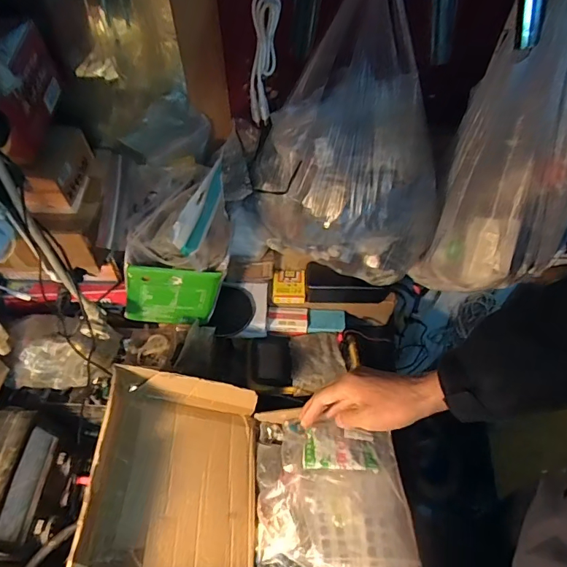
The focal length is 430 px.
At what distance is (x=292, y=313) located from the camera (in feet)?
2.465

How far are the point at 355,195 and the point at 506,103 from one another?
19.1cm

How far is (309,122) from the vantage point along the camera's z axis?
19.00 inches

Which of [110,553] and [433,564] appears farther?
[433,564]

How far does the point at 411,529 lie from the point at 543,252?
383mm

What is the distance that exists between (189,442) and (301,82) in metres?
0.488

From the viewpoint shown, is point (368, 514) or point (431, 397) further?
point (368, 514)

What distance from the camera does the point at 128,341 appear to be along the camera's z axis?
0.676 m

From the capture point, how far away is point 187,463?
1.780ft

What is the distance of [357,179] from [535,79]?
200 millimetres

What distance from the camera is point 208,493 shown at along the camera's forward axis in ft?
1.754

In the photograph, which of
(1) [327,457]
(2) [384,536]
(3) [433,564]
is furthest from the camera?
(3) [433,564]

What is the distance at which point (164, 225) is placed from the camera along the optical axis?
0.564 m

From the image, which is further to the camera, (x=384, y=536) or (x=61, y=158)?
(x=61, y=158)

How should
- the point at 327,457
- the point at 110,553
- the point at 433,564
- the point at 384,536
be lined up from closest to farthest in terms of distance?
the point at 110,553 → the point at 384,536 → the point at 327,457 → the point at 433,564

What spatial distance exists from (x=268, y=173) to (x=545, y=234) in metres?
0.356

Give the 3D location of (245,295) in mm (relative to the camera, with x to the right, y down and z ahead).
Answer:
(-67, 22, 739)

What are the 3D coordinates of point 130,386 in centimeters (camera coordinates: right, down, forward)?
(-20.3, 13.7, 56.2)

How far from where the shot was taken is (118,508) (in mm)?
478

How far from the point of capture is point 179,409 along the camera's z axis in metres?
0.579

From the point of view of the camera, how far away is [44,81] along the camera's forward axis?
532mm

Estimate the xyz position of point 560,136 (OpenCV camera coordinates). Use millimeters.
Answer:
(299, -159, 483)

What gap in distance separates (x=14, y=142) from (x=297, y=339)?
0.492 meters
